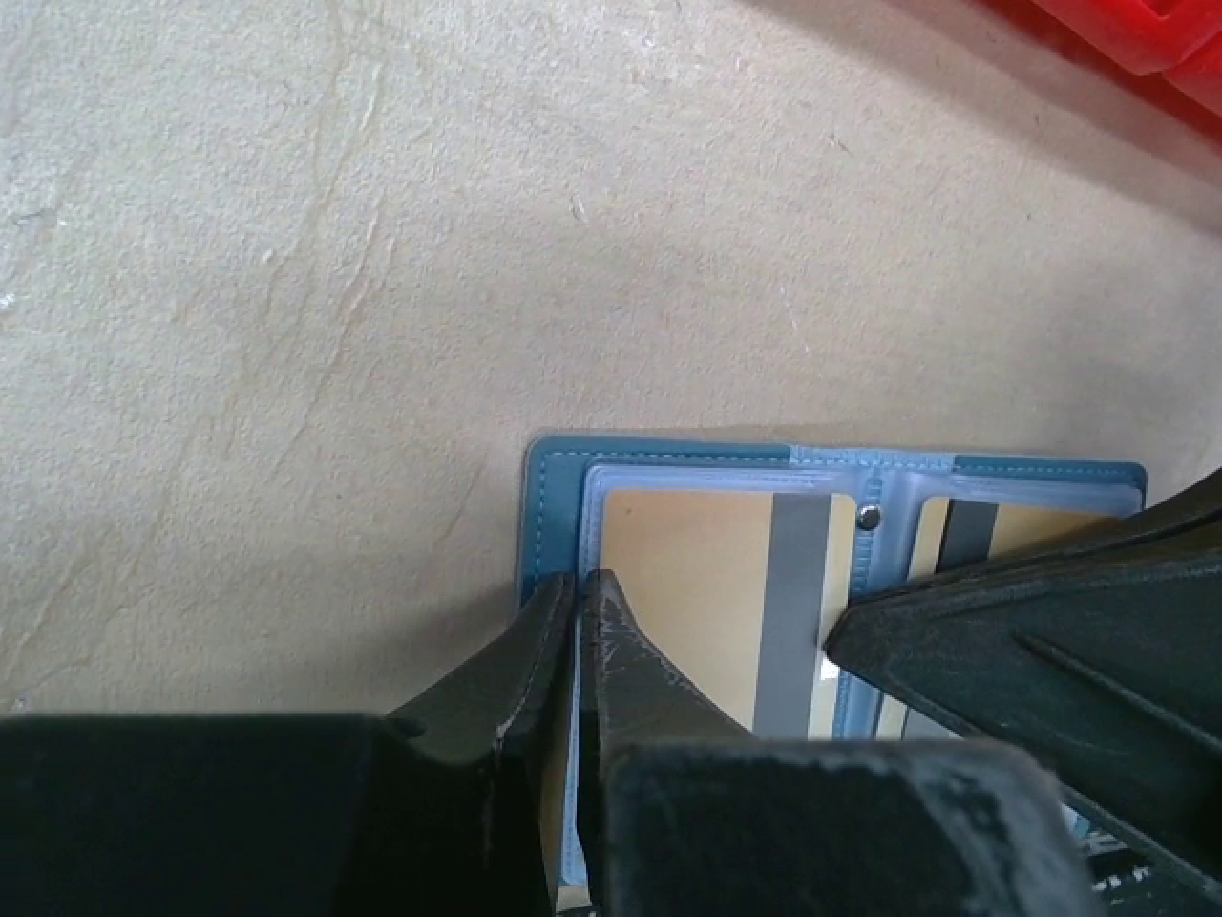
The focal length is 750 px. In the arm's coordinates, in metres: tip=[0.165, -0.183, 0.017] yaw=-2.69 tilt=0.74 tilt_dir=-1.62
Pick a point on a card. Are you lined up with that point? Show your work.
Card: pixel (732, 574)
Going straight down, the gripper lands at: (564, 576)
Offset right in the picture ~ 0.038 m
Offset up in the picture ~ -0.003 m
Picture right, in the arm's axes = (cos(yaw), sin(yaw)) = (cos(-2.69), sin(-2.69)) = (-0.900, -0.436)
Picture up, in the arm's axes = (-sin(yaw), cos(yaw)) = (0.436, -0.900)
Move = offset right * picture right + offset up * picture up = 0.038 * (-0.900, -0.436) + (-0.003) * (0.436, -0.900) = (-0.036, -0.014) m
Target = tip + move = (0.165, -0.183) + (-0.036, -0.014) = (0.129, -0.197) m
Length of the move = sqrt((-0.036)**2 + (-0.014)**2) = 0.039 m
Lined up (within 0.02 m)? 0.039 >= 0.02, so no
